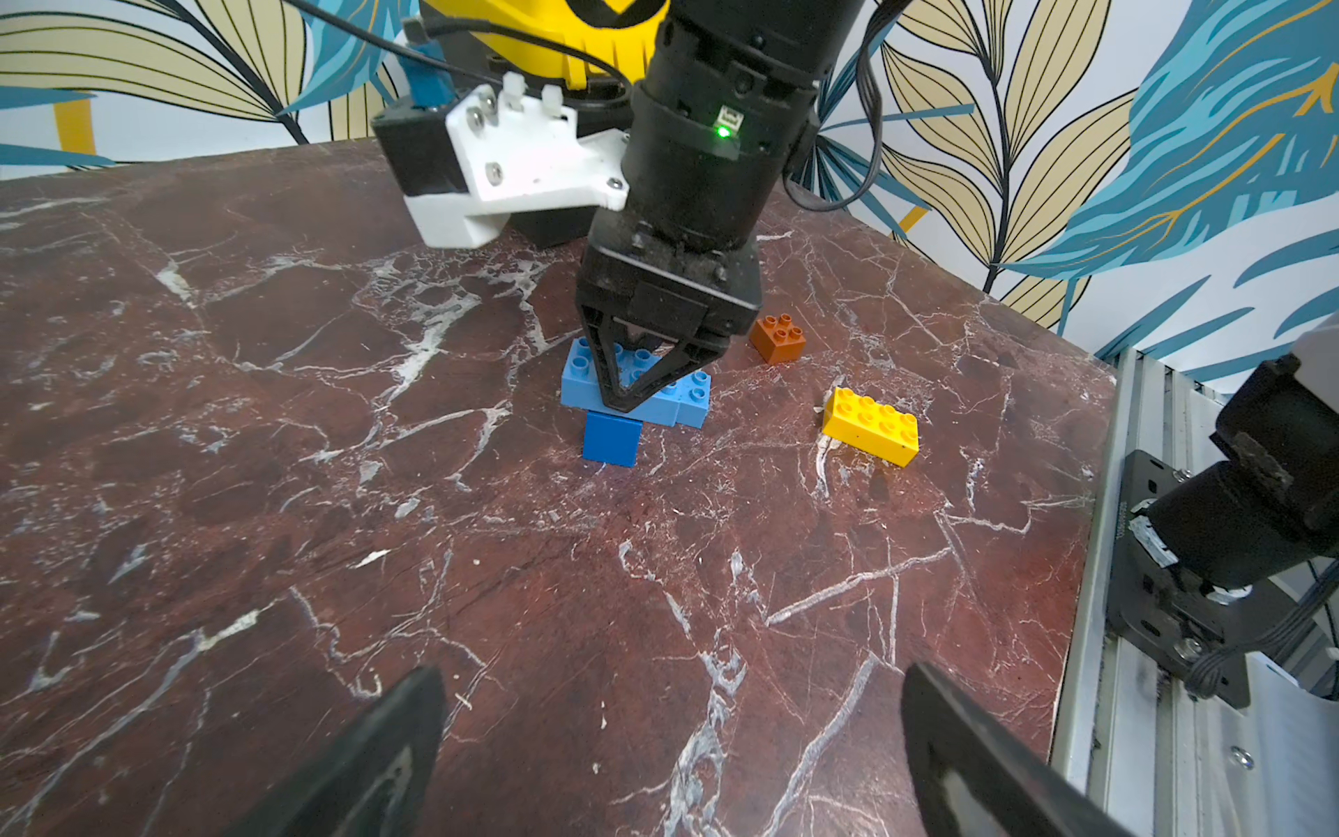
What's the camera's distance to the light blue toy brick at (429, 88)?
Approx. 16.4 centimeters.
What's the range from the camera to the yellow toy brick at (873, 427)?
Approx. 33.5 centimeters.
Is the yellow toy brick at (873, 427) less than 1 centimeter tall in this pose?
No.
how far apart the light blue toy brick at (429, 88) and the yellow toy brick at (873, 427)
Approx. 30.9 centimeters.
